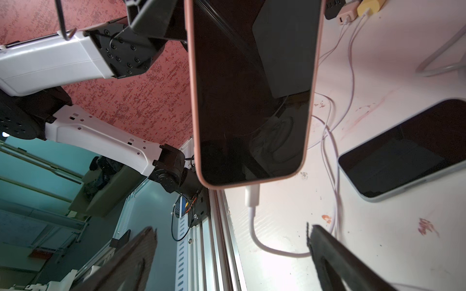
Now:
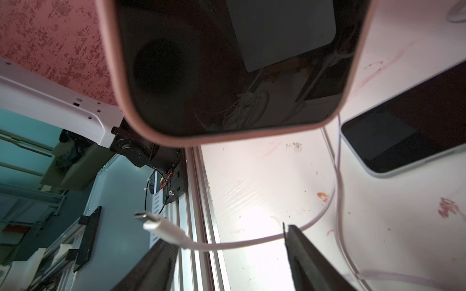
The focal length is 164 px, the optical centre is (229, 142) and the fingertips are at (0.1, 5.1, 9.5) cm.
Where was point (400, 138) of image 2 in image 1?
[385, 169]
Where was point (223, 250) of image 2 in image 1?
[243, 269]
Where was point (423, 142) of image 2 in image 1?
[402, 171]
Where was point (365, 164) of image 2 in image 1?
[359, 190]
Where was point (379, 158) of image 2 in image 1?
[369, 186]
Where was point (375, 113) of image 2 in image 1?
[365, 148]
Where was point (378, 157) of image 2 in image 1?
[368, 185]
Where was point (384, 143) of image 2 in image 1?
[372, 173]
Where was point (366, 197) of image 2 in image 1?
[362, 218]
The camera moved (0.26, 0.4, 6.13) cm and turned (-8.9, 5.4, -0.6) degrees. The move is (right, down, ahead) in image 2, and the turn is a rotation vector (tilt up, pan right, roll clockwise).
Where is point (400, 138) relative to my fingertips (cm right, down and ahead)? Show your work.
Same point in image 1: (385, 169)
Lens distortion: small
Corrected for the turn = (385, 169) rotated by (8.9, -5.4, 0.6) degrees = (356, 144)
Parallax in x = 356 − 400 = -44 px
Pixels from centre = 356 − 229 = 127 px
Depth = (focal length × move right − pixels from centre × move ahead) / parallax = (164 × 0.26 − 127 × 6.13) / (-44) = (42.64 − 778.51) / (-44) = -735.87 / (-44) = 16.7 cm
Right of the camera = (x − centre x) × depth / focal length = (400 − 229) × 16.7 / 164 = 17.4 cm
Down from the camera = (y − centre y) × depth / focal length = (138 − 142) × 16.7 / 164 = -0.4 cm
Offset = (right, down, depth) − fingertips = (17.4, -0.4, 16.7) − (0.1, 5.1, 9.5) = (17.3, -5.5, 7.2) cm
Between the fingers? no
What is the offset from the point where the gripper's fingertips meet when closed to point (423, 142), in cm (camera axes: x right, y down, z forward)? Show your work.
Same point in image 1: (402, 171)
Lens distortion: small
Corrected for the turn = (402, 171) rotated by (8.9, -5.4, 0.6) degrees = (370, 145)
Parallax in x = 370 − 423 = -53 px
Pixels from centre = 370 − 229 = 141 px
Depth = (focal length × move right − pixels from centre × move ahead) / parallax = (164 × 0.26 − 141 × 6.13) / (-53) = (42.64 − 864.33) / (-53) = -821.69 / (-53) = 15.5 cm
Right of the camera = (x − centre x) × depth / focal length = (423 − 229) × 15.5 / 164 = 18.3 cm
Down from the camera = (y − centre y) × depth / focal length = (142 − 142) × 15.5 / 164 = 0.0 cm
Offset = (right, down, depth) − fingertips = (18.3, 0.0, 15.5) − (0.1, 5.1, 9.5) = (18.2, -5.1, 6.0) cm
Between the fingers? no
